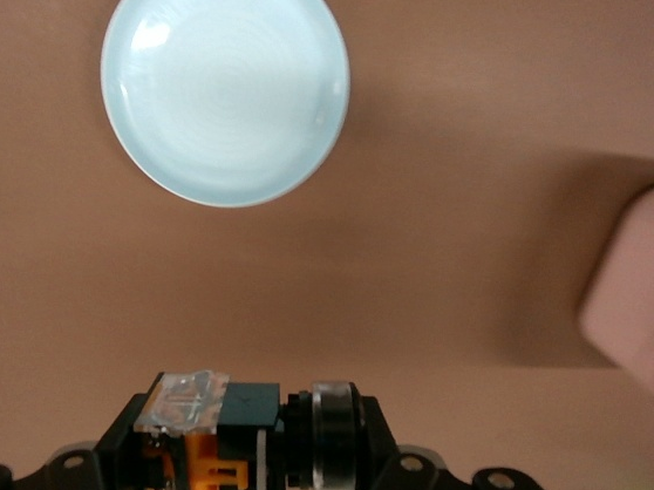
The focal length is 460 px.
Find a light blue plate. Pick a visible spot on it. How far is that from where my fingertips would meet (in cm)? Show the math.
Where the fingertips would meet: at (254, 430), depth ≈ 16.4 cm
Light blue plate: at (225, 66), depth ≈ 34.9 cm
Forward = object depth - fingertip depth = 34.9 - 16.4 = 18.5 cm
Right of the fingertips ≈ -3.4 cm
Down from the fingertips ≈ -21.0 cm
Distance = sqrt(forward^2 + right^2 + down^2) = sqrt(18.5^2 + (-3.4)^2 + (-21.0)^2) = 28.2 cm
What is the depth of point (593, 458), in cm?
64.8
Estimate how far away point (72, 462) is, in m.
0.110
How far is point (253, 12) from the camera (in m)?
0.336
